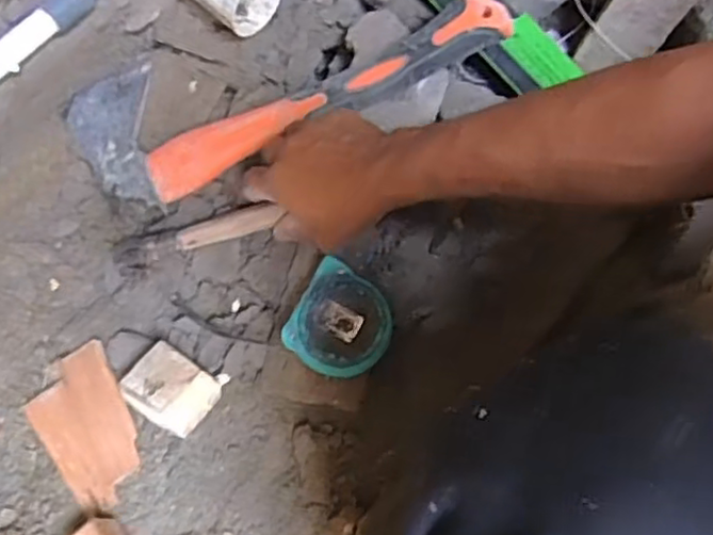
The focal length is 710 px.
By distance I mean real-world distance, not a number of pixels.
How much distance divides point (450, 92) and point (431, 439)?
1.039 ft

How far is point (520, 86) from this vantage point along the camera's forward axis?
638mm

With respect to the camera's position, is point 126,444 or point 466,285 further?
point 466,285

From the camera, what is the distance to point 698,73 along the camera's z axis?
1.225 feet

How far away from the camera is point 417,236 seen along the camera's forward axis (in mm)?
646

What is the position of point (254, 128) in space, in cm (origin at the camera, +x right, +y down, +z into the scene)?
(-8.6, -11.7, 59.9)

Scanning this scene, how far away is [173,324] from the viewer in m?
0.619

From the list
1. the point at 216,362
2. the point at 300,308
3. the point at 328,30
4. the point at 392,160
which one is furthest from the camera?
the point at 328,30

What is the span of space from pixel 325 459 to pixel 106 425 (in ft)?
0.584

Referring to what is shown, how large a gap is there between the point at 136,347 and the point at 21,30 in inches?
10.77

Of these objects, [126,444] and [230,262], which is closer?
[126,444]

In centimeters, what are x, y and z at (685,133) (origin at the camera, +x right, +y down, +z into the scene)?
(17.8, -7.2, 38.3)

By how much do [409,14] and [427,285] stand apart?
0.255 metres

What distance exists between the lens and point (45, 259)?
25.36 inches

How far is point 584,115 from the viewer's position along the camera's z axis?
1.326 feet

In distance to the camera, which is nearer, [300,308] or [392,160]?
[392,160]

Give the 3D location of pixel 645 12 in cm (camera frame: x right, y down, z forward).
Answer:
(24.5, -21.6, 60.0)

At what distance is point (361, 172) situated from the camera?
1.623 ft

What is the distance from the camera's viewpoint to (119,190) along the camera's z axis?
24.20 inches

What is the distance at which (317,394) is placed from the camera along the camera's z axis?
56.8 centimetres

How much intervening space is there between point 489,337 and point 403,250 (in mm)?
114

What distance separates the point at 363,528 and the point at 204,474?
0.441ft

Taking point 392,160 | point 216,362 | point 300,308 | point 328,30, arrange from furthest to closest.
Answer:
point 328,30
point 216,362
point 300,308
point 392,160
